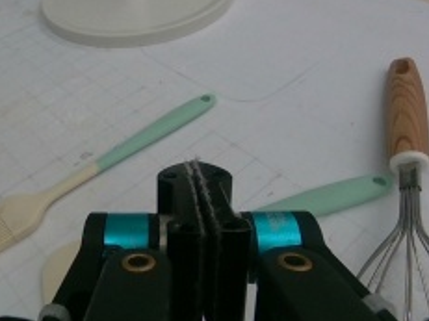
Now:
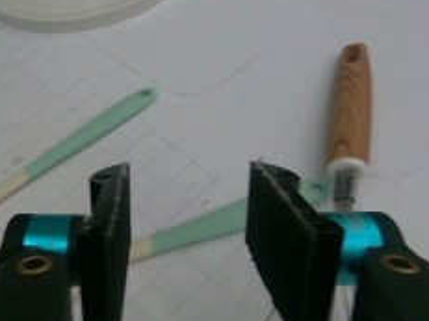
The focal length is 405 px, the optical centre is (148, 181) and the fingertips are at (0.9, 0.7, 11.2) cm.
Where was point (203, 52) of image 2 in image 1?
[256, 66]
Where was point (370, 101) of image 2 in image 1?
[425, 105]
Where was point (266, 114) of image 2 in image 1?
[322, 118]
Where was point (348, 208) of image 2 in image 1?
[415, 196]
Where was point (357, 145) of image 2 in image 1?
[419, 141]
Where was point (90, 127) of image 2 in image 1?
[155, 126]
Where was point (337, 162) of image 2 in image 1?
[399, 156]
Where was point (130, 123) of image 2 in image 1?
[192, 124]
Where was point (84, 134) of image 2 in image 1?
[150, 132]
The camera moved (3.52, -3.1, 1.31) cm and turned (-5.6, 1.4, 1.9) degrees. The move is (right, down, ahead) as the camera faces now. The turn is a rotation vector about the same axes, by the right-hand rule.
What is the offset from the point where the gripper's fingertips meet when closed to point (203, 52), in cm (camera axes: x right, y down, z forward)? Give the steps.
Match in image 1: (256, 66)
Lens distortion: small
With the camera's turn undone = (256, 66) rotated by (5.6, -1.4, -1.9) degrees = (244, 19)
Parallax in x = 244 − 203 = 41 px
Pixels from centre = 244 − 148 = 96 px
Depth = (focal length × move right − pixels from centre × move ahead) / parallax = (405 × 3.52 − 96 × 1.31) / 41 = (1425.6 − 125.76) / 41 = 1299.84 / 41 = 31.7 cm
Right of the camera = (x − centre x) × depth / focal length = (203 − 148) × 31.7 / 405 = 4.3 cm
Down from the camera = (y − centre y) × depth / focal length = (52 − 181) × 31.7 / 405 = -10.1 cm
Offset = (right, down, depth) − fingertips = (4.3, -10.1, 31.7) − (0.9, 0.7, 11.2) = (3.4, -10.8, 20.5) cm
Is that point where the fingertips would close? no
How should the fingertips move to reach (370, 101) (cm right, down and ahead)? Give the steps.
Match in image 1: (425, 105)
Lens distortion: small
With the camera's turn undone = (425, 105) rotated by (5.6, -1.4, -1.9) degrees = (414, 56)
Parallax in y = 56 − 101 = -45 px
Pixels from centre = 56 − 181 = -125 px
Depth = (focal length × move down − pixels from centre × move ahead) / parallax = (405 × (-3.1) − (-125) × 1.31) / (-45) = (-1255.5 − (-163.75)) / (-45) = -1091.75 / (-45) = 24.3 cm
Right of the camera = (x − centre x) × depth / focal length = (370 − 148) × 24.3 / 405 = 13.3 cm
Down from the camera = (y − centre y) × depth / focal length = (101 − 181) × 24.3 / 405 = -4.8 cm
Offset = (right, down, depth) − fingertips = (13.3, -4.8, 24.3) − (0.9, 0.7, 11.2) = (12.4, -5.5, 13.1) cm
Is that point where the fingertips would close? no
